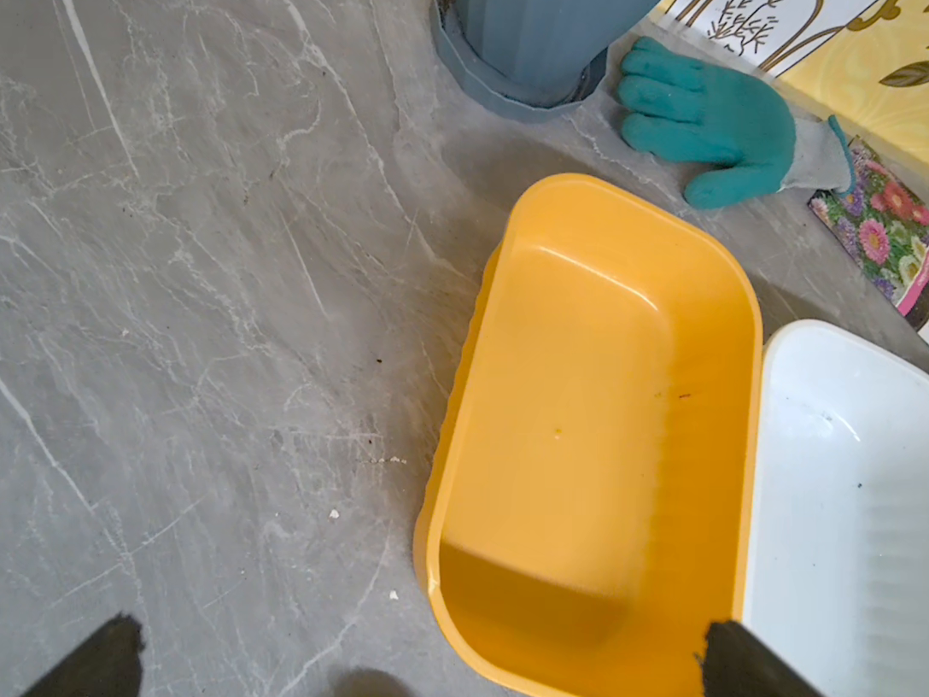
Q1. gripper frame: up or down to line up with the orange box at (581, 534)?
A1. Move the gripper down.

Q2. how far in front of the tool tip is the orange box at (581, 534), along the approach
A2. Roughly 7.2 in.

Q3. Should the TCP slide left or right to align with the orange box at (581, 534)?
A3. Right, no doubt.

